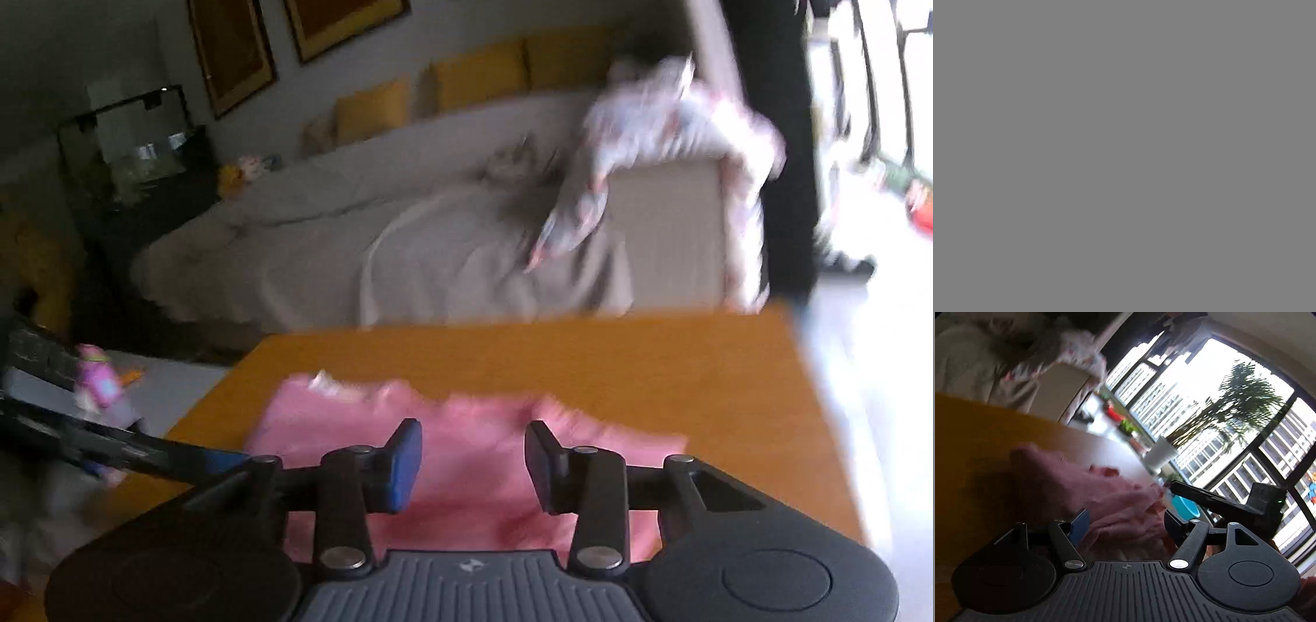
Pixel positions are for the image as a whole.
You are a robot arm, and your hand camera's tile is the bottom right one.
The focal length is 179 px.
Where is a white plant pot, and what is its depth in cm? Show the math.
Pixel: (1161, 455)
Edge pixels: (1151, 447), (1166, 463)
Size in the image = √((1166 − 1151)² + (463 − 447)²) = 22 px
Physical size ≈ 25.5 cm
Distance = focal length × physical size ÷ size in the image = 179 × 25.5 ÷ 22 = 207.5 cm
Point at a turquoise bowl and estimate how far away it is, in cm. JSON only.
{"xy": [1185, 507], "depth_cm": 172.5}
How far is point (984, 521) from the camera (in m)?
0.122
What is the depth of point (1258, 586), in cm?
3.9
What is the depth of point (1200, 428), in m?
1.903
